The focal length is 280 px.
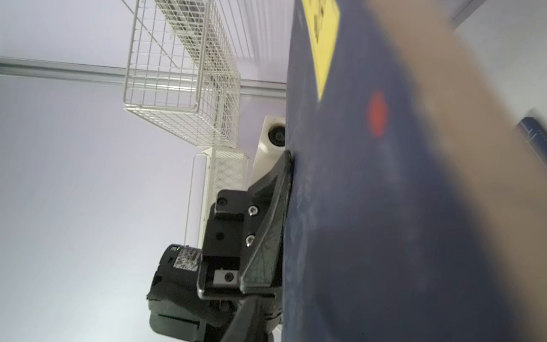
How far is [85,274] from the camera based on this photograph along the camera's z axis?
71.6 cm

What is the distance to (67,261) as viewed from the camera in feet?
2.358

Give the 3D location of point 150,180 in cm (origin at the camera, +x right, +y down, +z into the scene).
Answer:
(-29.0, 1.9, 71.4)

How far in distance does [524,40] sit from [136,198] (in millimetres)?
754

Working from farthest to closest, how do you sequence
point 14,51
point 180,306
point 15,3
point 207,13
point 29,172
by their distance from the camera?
point 29,172, point 14,51, point 15,3, point 207,13, point 180,306

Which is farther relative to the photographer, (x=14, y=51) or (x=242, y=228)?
(x=14, y=51)

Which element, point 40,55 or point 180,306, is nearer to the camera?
point 180,306

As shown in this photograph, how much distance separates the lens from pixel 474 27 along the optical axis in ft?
0.998

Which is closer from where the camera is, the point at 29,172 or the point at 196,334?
the point at 196,334

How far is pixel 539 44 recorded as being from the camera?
0.220 m

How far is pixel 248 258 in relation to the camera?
17.7cm

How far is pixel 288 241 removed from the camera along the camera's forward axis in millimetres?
144

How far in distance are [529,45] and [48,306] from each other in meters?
0.966

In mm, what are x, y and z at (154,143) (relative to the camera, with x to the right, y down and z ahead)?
(-285, -67, 716)

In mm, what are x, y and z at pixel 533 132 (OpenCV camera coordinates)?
(219, -31, 218)

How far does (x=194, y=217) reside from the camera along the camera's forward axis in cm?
70.3

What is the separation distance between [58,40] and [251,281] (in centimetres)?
65.6

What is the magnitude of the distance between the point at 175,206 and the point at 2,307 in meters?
0.426

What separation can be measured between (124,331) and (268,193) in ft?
2.271

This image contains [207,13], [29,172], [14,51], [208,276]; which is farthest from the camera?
[29,172]

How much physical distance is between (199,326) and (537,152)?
0.320 meters

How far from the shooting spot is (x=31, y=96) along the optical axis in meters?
0.733

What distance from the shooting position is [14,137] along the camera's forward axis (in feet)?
2.403
